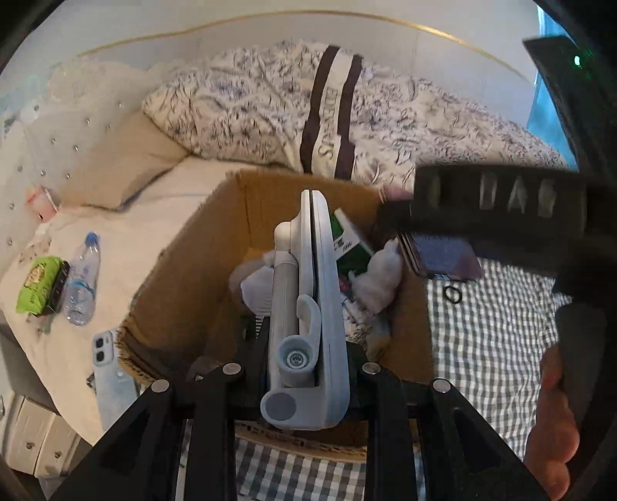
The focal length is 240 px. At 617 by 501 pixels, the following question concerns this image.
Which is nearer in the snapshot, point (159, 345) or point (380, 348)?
point (159, 345)

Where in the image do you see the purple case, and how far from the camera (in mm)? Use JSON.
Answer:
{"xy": [443, 258], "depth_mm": 112}

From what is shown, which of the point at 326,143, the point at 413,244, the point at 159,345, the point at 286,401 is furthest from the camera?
the point at 326,143

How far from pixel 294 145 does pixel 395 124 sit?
34.6 cm

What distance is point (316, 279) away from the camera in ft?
0.284

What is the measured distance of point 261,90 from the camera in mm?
593

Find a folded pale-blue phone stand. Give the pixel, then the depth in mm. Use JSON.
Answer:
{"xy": [312, 308], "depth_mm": 76}

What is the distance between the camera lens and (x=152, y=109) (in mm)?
526

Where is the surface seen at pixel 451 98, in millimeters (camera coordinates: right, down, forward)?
(507, -554, 527)

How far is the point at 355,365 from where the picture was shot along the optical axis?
0.081 metres

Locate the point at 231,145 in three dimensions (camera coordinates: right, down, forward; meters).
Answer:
(-0.178, -0.306, 0.542)

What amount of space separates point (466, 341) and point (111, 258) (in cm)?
65.4

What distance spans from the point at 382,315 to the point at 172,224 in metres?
0.426

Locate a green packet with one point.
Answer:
[38, 285]

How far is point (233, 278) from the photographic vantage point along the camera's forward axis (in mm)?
316

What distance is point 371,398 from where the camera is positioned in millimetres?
67

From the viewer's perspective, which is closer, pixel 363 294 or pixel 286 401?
pixel 286 401

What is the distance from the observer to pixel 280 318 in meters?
0.084

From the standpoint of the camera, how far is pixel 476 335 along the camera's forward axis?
0.943 feet

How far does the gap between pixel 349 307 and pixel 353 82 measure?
0.691 m

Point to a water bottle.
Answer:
(81, 285)

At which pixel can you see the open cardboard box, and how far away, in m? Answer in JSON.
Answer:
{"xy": [200, 266], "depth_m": 0.243}
